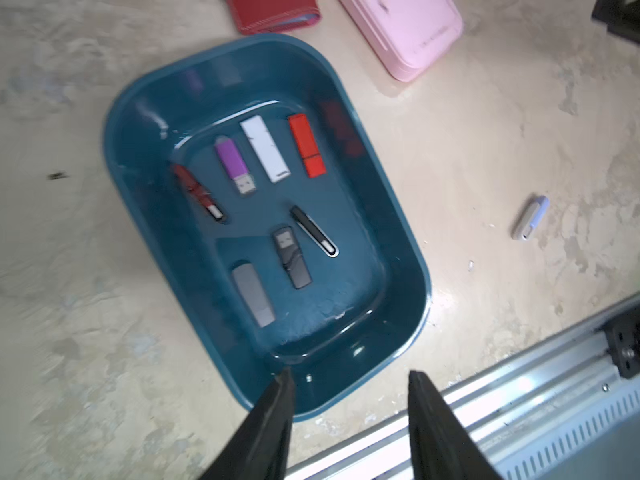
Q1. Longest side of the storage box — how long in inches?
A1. Maybe 9.7 in.

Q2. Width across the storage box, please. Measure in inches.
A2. About 6.4 in across.

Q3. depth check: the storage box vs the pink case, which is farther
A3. The pink case is more distant.

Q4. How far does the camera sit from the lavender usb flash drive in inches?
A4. I'd estimate 12.2 in.

